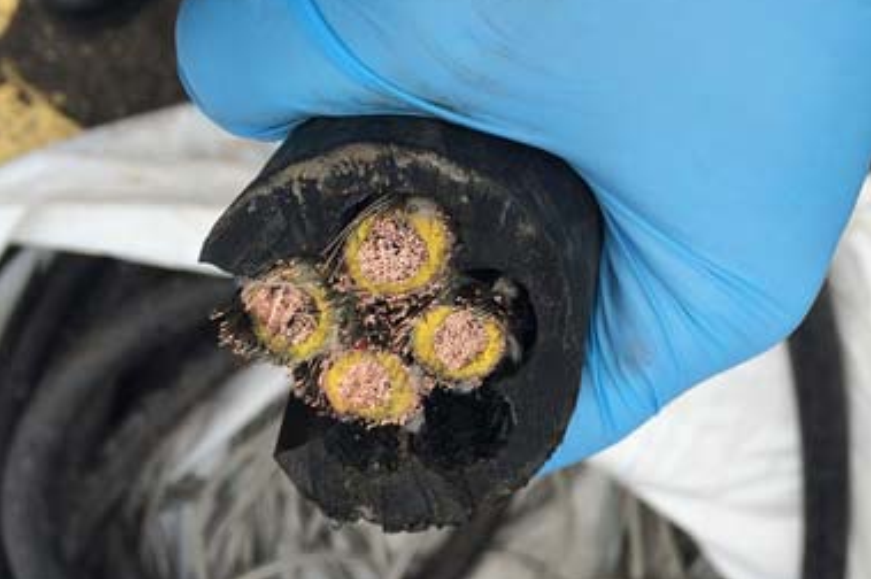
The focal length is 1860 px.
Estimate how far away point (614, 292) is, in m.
0.352
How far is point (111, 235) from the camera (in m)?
0.420
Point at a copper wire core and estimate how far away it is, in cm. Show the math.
Pixel: (281, 309)
Opposite edges: (242, 290), (315, 329)
Size in pixels = √((315 - 242)² + (329 - 290)²) = 83 px
True size ≈ 1.3 cm
Distance from the camera = focal length × true size / size in pixels = 1860 × 1.3 / 83 = 29.1 cm
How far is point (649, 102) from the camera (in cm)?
32.8
